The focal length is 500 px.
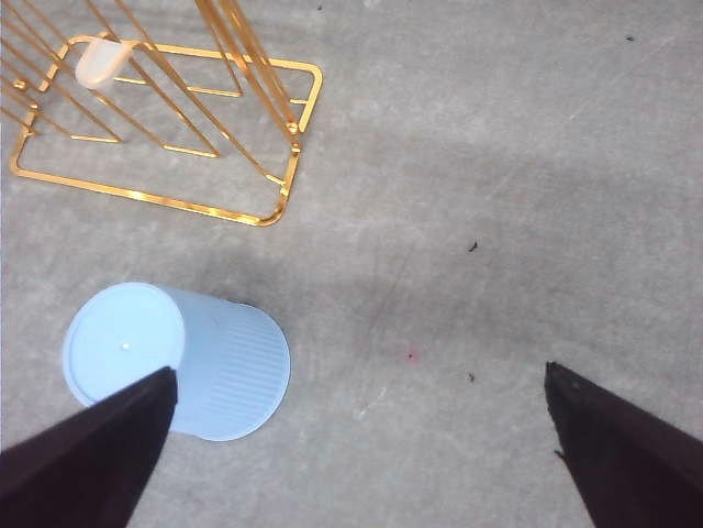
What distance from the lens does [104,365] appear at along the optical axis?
213 millimetres

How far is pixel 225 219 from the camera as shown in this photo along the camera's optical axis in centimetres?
34.7

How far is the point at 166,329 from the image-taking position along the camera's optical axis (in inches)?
8.41

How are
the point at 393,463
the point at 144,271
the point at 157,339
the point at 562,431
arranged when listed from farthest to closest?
the point at 144,271 → the point at 393,463 → the point at 157,339 → the point at 562,431

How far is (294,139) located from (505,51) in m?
0.161

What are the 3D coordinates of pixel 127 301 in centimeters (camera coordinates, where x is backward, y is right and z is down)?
(-22.0, -10.3, 1.7)

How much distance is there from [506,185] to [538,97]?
0.068 metres

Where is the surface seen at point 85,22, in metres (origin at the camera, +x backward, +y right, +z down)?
(-0.424, -0.235, -0.204)

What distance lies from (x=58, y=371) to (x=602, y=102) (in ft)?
1.315

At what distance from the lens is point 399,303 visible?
1.017 feet

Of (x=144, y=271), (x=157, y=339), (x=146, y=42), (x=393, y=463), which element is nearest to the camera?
(x=157, y=339)

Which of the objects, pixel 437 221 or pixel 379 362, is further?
pixel 437 221

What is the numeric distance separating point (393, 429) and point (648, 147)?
9.27 inches

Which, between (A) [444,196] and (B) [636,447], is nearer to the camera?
(B) [636,447]

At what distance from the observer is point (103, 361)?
214mm

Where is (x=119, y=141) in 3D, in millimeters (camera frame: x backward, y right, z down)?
(-380, -184, -92)

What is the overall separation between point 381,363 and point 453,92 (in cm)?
19.3

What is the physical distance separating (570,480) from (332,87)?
32.2 centimetres

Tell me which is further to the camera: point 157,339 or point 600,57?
point 600,57

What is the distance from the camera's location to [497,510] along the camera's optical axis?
268mm

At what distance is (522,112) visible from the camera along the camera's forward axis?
0.336 m

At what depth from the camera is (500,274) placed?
305 mm

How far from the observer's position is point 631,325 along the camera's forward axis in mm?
285
